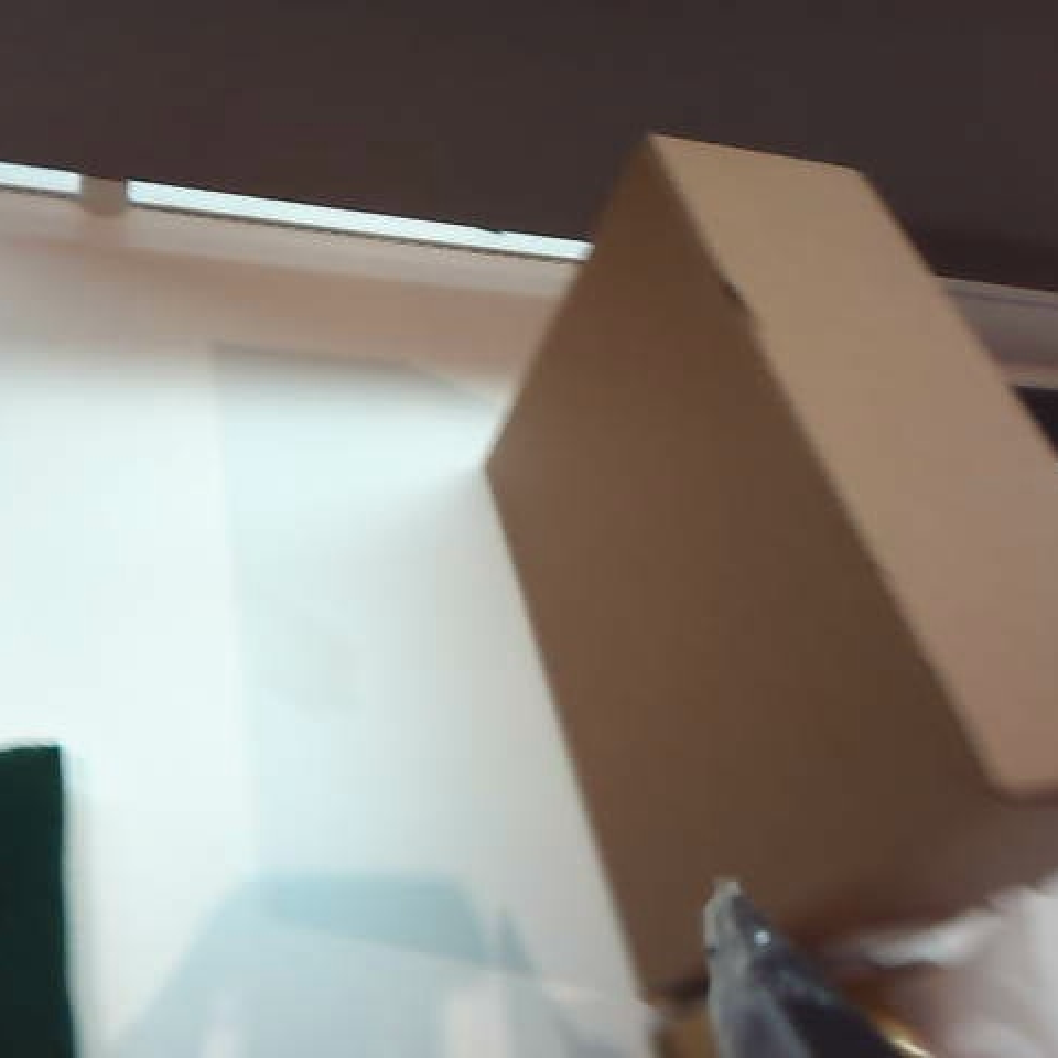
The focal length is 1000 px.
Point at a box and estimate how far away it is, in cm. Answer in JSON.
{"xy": [799, 574], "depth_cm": 26.9}
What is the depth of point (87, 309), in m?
0.46
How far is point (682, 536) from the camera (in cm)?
31.9
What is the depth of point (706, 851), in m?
0.30
